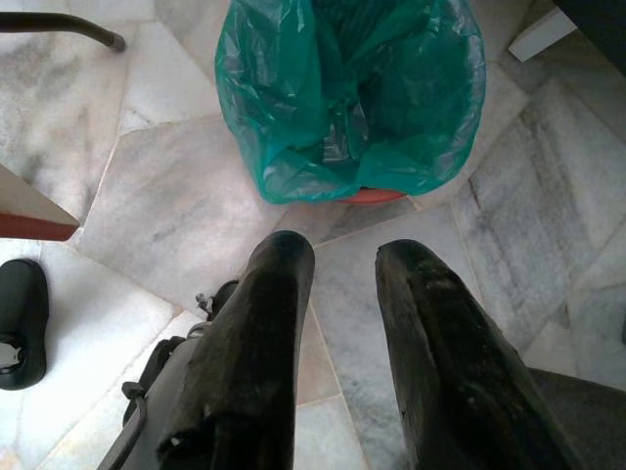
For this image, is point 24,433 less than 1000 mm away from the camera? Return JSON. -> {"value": true}
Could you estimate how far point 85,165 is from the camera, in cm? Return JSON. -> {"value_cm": 61.8}
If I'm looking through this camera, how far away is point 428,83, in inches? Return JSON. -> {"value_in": 18.1}
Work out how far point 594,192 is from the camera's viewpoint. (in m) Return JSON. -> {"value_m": 0.714}
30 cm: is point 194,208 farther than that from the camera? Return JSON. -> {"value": true}
